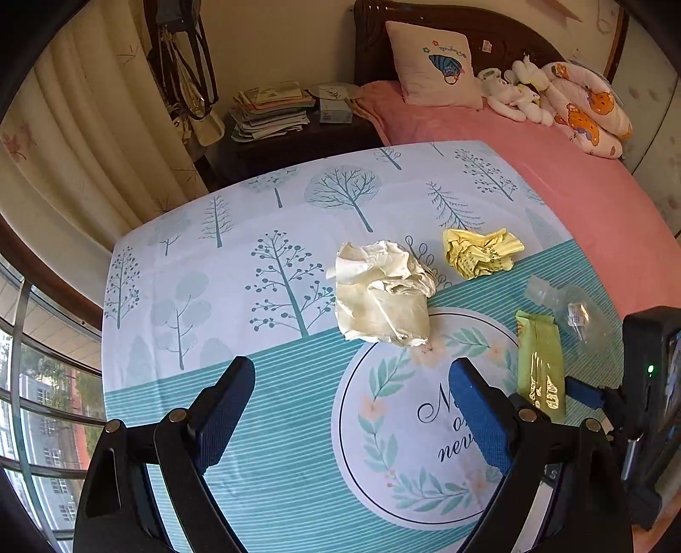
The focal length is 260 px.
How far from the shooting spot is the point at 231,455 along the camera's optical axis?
166 millimetres

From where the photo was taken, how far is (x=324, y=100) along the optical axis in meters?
0.693

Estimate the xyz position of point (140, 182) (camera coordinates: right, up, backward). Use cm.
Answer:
(-39.9, 20.4, -34.8)

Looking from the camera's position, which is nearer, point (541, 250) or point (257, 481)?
point (257, 481)

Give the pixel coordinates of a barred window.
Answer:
[42, 404]

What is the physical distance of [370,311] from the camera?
0.191 m

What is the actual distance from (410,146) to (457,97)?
65.3 cm

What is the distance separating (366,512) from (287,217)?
0.980ft

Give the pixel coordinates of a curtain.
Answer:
(85, 127)

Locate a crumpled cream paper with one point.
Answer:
[383, 293]

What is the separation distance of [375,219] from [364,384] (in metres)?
0.173

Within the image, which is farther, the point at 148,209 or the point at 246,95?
the point at 246,95

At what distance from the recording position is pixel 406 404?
0.627 feet

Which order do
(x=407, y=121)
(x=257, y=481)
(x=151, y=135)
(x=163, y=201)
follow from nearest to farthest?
(x=257, y=481)
(x=151, y=135)
(x=163, y=201)
(x=407, y=121)

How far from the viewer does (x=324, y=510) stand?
0.148 m

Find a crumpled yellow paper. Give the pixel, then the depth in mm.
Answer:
[481,253], 214 mm

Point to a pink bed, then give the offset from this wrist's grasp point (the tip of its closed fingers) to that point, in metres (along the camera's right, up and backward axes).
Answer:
(553, 178), offset (0.613, 0.369, -0.430)

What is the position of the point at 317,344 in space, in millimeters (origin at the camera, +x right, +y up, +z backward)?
(-27, -46, -215)

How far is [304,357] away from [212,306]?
0.347ft

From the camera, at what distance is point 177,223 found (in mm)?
283

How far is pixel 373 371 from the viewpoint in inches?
8.05

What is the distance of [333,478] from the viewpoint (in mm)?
162
